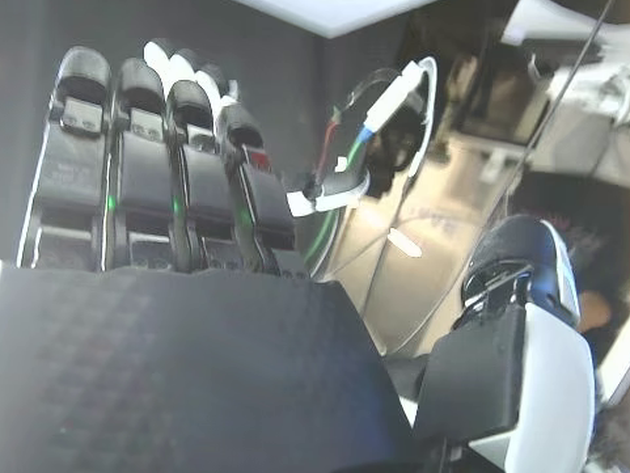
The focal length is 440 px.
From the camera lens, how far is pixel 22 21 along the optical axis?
0.73 m

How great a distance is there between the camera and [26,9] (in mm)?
725

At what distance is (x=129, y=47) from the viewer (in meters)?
0.82

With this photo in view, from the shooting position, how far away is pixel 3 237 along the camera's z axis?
31.90 inches

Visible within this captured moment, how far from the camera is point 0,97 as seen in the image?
741 millimetres

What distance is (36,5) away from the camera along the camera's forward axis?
2.394ft
